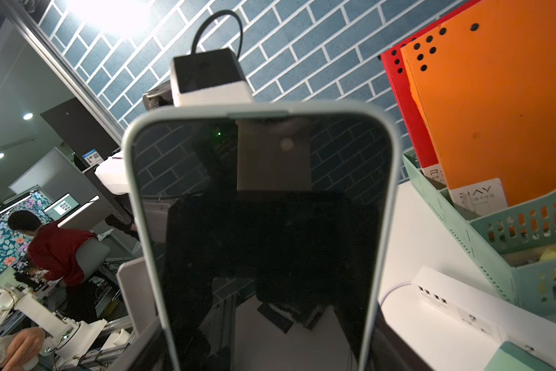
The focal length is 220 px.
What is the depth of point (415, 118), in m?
0.40
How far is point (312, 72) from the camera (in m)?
0.54
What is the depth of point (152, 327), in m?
0.07
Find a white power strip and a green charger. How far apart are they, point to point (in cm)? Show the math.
White power strip: pixel (498, 320), depth ≈ 25.5 cm
Green charger: pixel (512, 364), depth ≈ 23.9 cm
Gap in the image plane ≈ 3.6 cm
Depth gap = 25.5 − 23.9 = 1.6 cm
Distance = √(gap in the image plane² + depth gap²) = √(3.6² + 1.6²) = 3.9 cm
